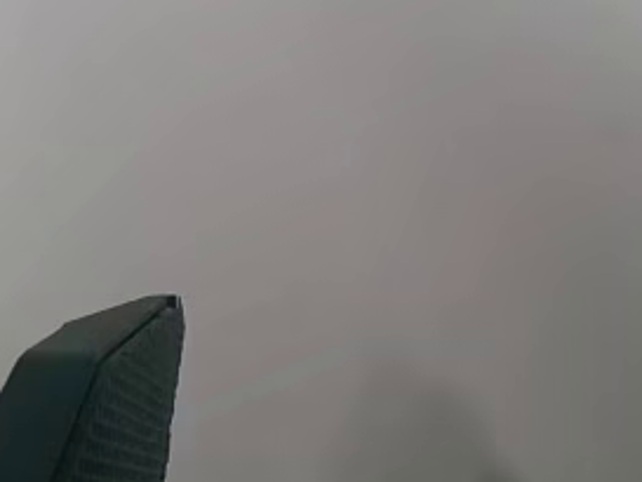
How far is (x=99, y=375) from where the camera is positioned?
0.075 metres

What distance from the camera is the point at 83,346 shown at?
0.261 feet

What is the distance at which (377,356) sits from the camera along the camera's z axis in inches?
5.92

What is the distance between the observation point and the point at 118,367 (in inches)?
3.15

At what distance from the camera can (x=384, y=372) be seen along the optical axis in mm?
148

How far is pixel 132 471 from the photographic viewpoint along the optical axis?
3.23 inches

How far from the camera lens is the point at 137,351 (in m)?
0.087

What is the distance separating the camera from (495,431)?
0.452ft
